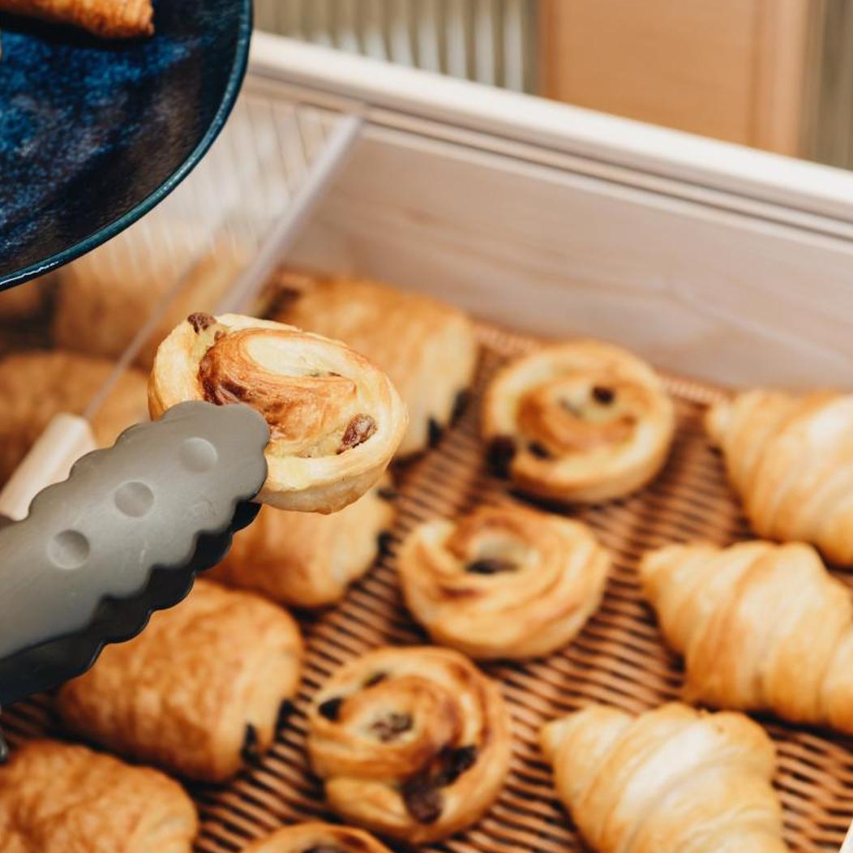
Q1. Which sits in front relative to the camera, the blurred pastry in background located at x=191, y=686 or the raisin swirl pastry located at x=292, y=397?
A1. raisin swirl pastry

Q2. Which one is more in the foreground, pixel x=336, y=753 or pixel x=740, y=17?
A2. pixel x=336, y=753

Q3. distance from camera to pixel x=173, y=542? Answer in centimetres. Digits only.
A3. 61.0

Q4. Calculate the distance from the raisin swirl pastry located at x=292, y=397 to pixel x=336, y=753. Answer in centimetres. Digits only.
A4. 23.0

